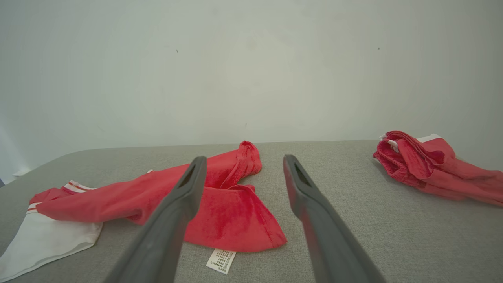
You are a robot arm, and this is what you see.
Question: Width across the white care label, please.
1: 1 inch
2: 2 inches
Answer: 1

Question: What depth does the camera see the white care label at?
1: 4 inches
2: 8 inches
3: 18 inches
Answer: 2

